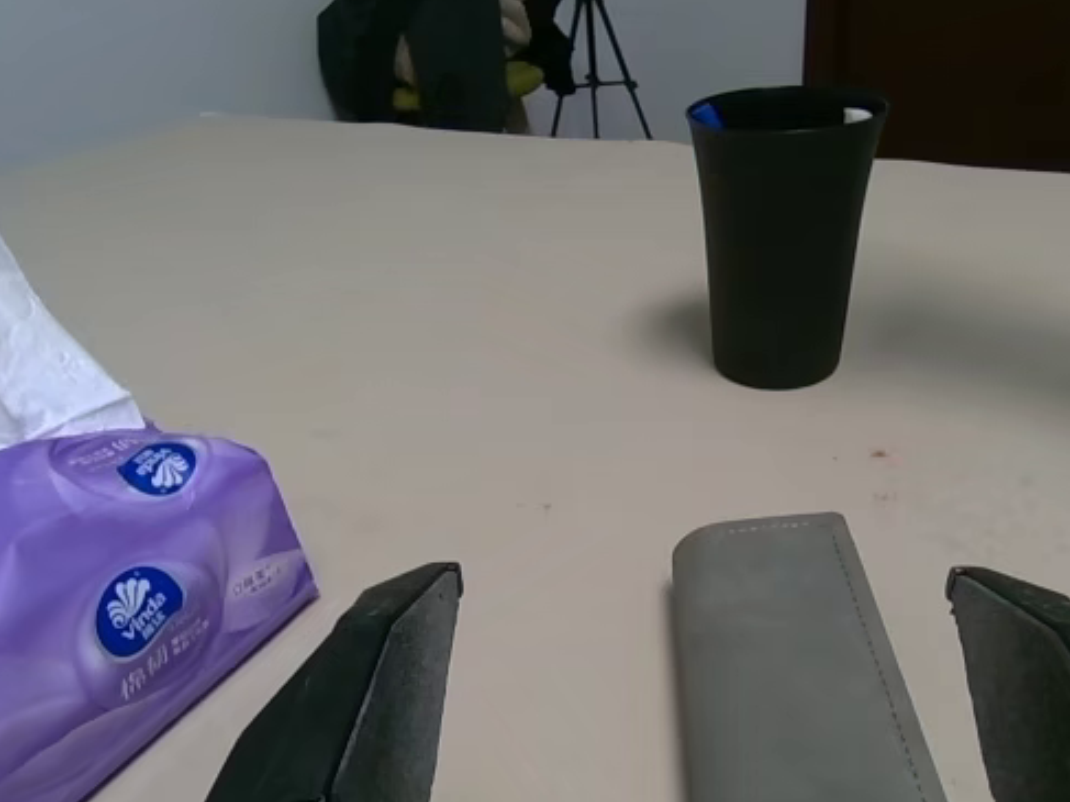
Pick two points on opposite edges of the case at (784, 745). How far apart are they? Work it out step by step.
True size ≈ 5.8 cm
Edge pixels: (681, 756), (922, 732)
Apparent size = √((922 - 681)² + (756 - 732)²) = 242 px
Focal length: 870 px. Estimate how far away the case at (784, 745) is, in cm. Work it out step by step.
Depth = focal length · true size / apparent size = 870 · 5.8 / 242 = 20.9 cm
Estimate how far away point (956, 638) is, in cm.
25.9
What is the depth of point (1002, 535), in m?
0.298
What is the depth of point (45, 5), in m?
1.217
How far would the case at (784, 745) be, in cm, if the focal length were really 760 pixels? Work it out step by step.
Depth = focal length · true size / apparent size = 760 · 5.8 / 242 = 18.2 cm
